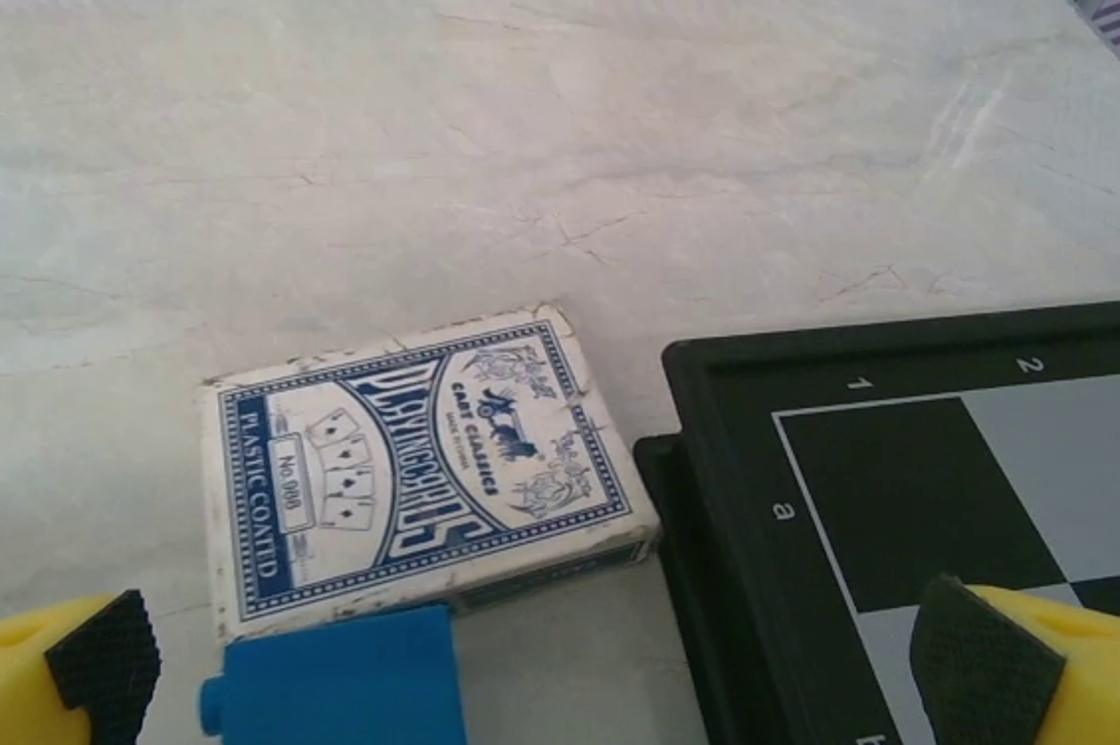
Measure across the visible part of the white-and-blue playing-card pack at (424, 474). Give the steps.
Physical size: about 8.8 cm
Opposite edges: (209, 523), (615, 432)
Size in pixels = sqrt((615 - 209)^2 + (523 - 432)^2) = 416 px
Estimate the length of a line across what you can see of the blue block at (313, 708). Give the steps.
Physical size: about 4.3 cm
Opposite edges: (199, 708), (460, 708)
Size in pixels = 460 - 199 = 261 px
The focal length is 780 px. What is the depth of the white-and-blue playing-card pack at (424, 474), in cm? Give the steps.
Distance from the camera = focal length * physical size / size in pixels = 780 * 8.8 / 416 = 16.5 cm
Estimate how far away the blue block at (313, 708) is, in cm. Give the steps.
Distance from the camera = focal length * physical size / size in pixels = 780 * 4.3 / 261 = 12.9 cm
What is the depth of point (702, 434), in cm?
15.1
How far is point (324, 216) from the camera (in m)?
0.242
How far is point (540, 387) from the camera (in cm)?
18.3
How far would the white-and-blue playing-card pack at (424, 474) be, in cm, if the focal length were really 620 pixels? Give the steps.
Distance from the camera = focal length * physical size / size in pixels = 620 * 8.8 / 416 = 13.1 cm
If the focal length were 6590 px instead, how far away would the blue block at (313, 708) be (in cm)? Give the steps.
Distance from the camera = focal length * physical size / size in pixels = 6590 * 4.3 / 261 = 108.6 cm
